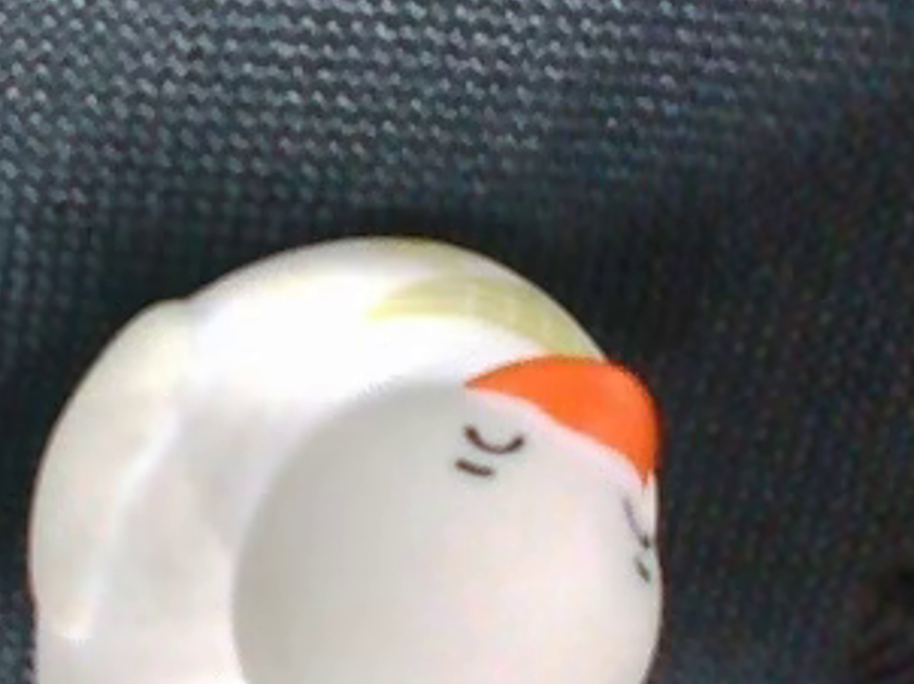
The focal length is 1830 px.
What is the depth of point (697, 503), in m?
0.152
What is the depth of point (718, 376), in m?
0.148
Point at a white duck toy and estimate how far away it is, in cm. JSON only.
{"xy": [349, 576], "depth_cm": 11.4}
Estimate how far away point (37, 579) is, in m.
0.134
